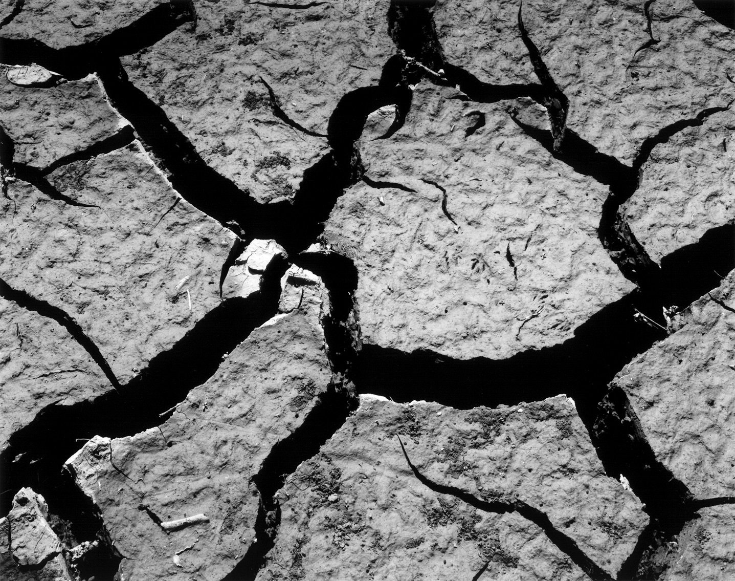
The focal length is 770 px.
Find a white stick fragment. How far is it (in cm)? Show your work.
Position in the image: (184, 522)
Endpoints: (161, 527), (208, 517)
Size in the image = sqrt((208 - 161)^2 + (527 - 517)^2) = 48 px
Physical size: about 4.5 cm
Depth = focal length * physical size / size in the image = 770 * 4.5 / 48 = 72.2 cm
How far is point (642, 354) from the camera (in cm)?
73.5
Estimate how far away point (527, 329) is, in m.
0.75
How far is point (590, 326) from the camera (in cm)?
74.4
